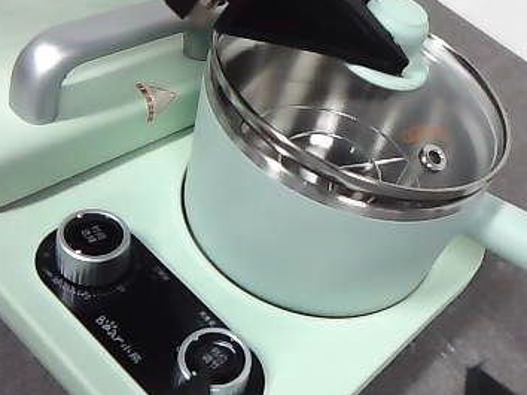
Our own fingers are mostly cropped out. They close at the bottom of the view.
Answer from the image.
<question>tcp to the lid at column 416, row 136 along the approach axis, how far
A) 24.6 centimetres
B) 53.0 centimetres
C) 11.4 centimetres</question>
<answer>A) 24.6 centimetres</answer>
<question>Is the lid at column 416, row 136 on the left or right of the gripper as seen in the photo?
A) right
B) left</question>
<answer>A) right</answer>
